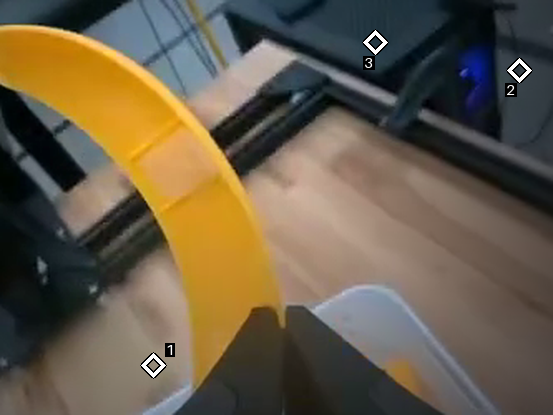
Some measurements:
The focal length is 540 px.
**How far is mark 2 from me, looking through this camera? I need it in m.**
I'd estimate 1.748 m.

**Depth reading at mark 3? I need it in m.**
The depth is 0.955 m.

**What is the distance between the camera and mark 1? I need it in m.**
Somewhere near 0.443 m.

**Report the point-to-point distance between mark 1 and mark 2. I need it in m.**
roughly 1.654 m

